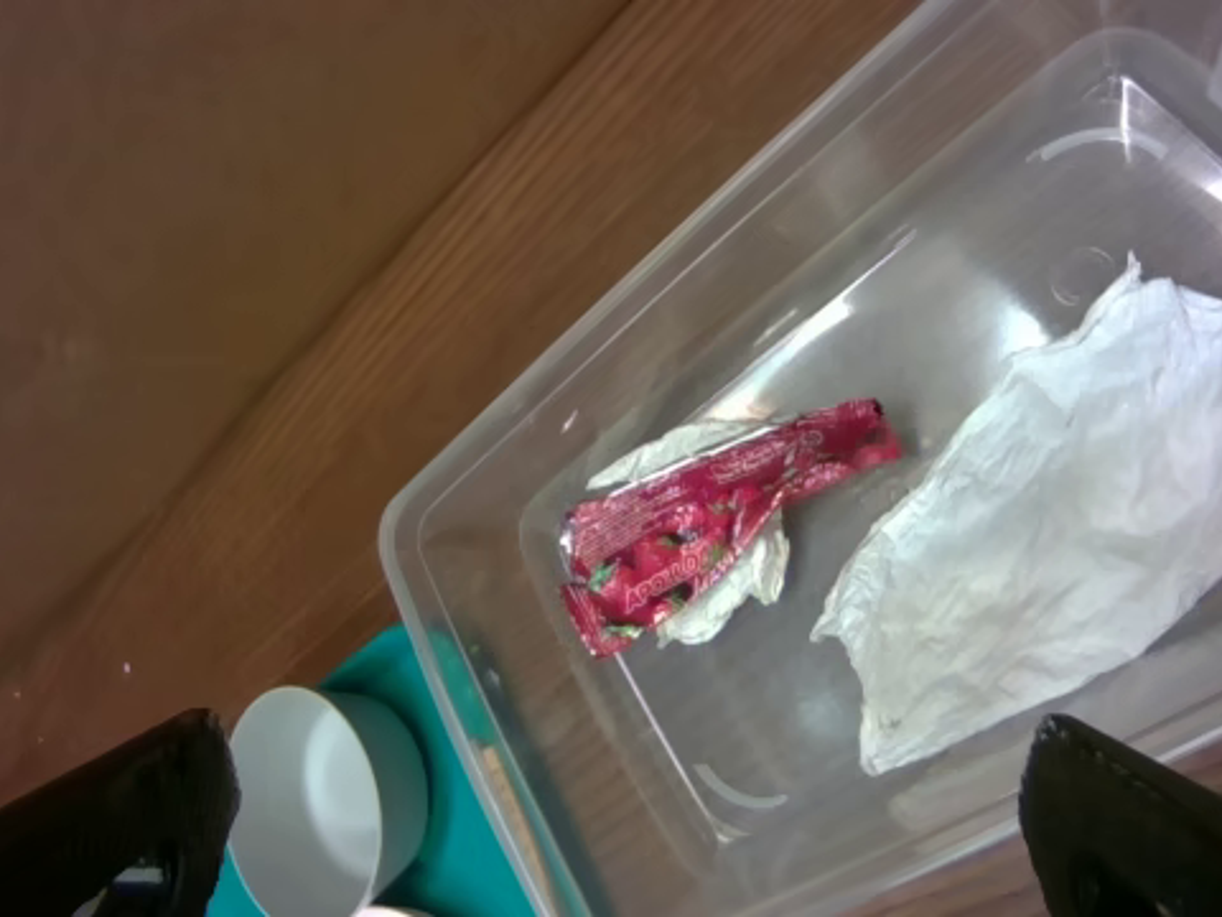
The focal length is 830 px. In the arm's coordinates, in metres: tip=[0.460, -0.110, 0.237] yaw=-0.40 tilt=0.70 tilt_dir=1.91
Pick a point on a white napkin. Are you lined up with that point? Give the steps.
White napkin: pixel (1136, 449)
Spot straight below the gripper: (944, 595)
Error right in the picture ≈ 0.059 m
Error up in the picture ≈ 0.049 m
Picture right, in the arm's axes = (cos(yaw), sin(yaw)) = (cos(-0.40), sin(-0.40)) = (0.921, -0.389)
Picture up, in the arm's axes = (-sin(yaw), cos(yaw)) = (0.389, 0.921)
Move = error right × picture right + error up × picture up = 0.059 × (0.921, -0.389) + 0.049 × (0.389, 0.921) = (0.073, 0.022) m
Target = tip + move = (0.460, -0.110) + (0.073, 0.022) = (0.533, -0.088) m
Distance to move = √(0.073² + 0.022²) = 0.076 m
Lined up (within 0.02 m)? 0.076 ≥ 0.02, so no
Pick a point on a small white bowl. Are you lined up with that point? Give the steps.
Small white bowl: pixel (329, 826)
Spot straight below the gripper: (944, 595)
Error right in the picture ≈ -0.328 m
Error up in the picture ≈ -0.148 m
Picture right, in the arm's axes = (cos(yaw), sin(yaw)) = (cos(-0.40), sin(-0.40)) = (0.921, -0.389)
Picture up, in the arm's axes = (-sin(yaw), cos(yaw)) = (0.389, 0.921)
Move = error right × picture right + error up × picture up = -0.328 × (0.921, -0.389) + (-0.148) × (0.389, 0.921) = (-0.360, -0.009) m
Target = tip + move = (0.460, -0.110) + (-0.360, -0.009) = (0.100, -0.119) m
Distance to move = √((-0.360)² + (-0.009)²) = 0.360 m
Lined up (within 0.02 m)? 0.360 ≥ 0.02, so no
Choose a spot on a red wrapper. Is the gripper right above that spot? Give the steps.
Red wrapper: pixel (658, 538)
Spot straight below the gripper: (944, 595)
Error right in the picture ≈ -0.099 m
Error up in the picture ≈ 0.018 m
Picture right, in the arm's axes = (cos(yaw), sin(yaw)) = (cos(-0.40), sin(-0.40)) = (0.921, -0.389)
Picture up, in the arm's axes = (-sin(yaw), cos(yaw)) = (0.389, 0.921)
Move = error right × picture right + error up × picture up = -0.099 × (0.921, -0.389) + 0.018 × (0.389, 0.921) = (-0.084, 0.055) m
Target = tip + move = (0.460, -0.110) + (-0.084, 0.055) = (0.376, -0.055) m
Distance to move = √((-0.084)² + 0.055²) = 0.100 m
Lined up (within 0.02 m)? 0.100 ≥ 0.02, so no
